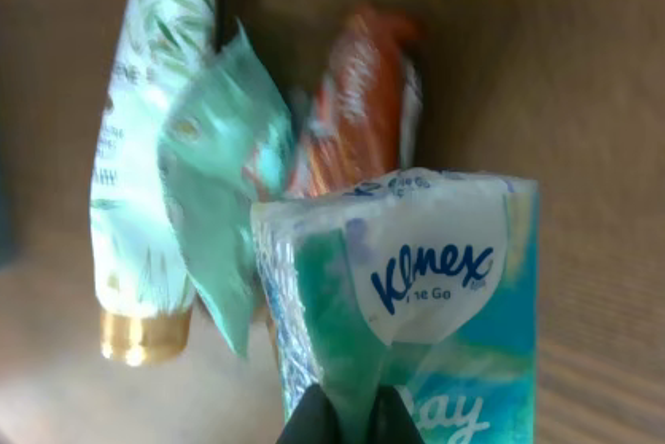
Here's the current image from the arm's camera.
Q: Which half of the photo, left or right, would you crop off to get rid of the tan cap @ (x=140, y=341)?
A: left
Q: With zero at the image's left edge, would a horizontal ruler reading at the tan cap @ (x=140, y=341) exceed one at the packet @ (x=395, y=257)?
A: no
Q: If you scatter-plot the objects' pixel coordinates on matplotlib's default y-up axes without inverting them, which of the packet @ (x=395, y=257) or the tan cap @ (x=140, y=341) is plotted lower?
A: the packet
